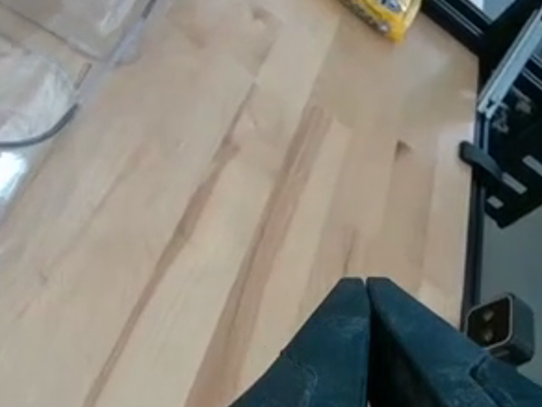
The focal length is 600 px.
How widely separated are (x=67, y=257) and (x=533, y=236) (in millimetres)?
2102

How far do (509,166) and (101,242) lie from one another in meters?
0.643

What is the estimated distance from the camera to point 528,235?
6.961 ft

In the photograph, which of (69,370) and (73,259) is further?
(73,259)

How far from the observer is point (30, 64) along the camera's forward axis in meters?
0.385

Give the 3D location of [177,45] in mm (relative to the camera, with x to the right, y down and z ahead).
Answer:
(-70, -119, 463)

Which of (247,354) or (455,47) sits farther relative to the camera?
(455,47)

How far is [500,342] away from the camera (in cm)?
41.2

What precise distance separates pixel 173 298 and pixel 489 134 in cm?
44.3

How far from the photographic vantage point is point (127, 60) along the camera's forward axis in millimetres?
428

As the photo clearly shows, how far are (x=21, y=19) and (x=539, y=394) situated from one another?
0.411 metres

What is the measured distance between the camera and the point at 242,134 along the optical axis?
45.1 centimetres

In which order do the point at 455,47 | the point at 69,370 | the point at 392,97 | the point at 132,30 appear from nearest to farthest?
1. the point at 69,370
2. the point at 132,30
3. the point at 392,97
4. the point at 455,47

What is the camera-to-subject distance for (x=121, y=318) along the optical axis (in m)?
0.328

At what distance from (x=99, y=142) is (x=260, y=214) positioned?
0.378ft

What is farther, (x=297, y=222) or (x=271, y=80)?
(x=271, y=80)

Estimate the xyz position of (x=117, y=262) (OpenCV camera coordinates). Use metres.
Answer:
(-0.085, 0.033, 0.344)

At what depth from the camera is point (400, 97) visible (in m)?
0.591

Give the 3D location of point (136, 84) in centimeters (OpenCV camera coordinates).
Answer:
(-9.2, -8.2, 42.2)

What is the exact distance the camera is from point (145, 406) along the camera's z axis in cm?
31.0

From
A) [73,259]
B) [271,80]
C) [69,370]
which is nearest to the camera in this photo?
[69,370]

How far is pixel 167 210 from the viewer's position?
0.379 metres

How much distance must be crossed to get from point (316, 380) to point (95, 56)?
1.270 ft
